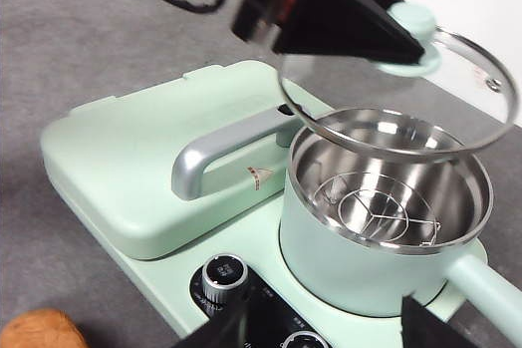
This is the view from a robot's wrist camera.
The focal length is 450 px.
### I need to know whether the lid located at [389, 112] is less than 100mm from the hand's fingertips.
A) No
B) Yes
A

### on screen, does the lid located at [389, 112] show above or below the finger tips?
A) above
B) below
A

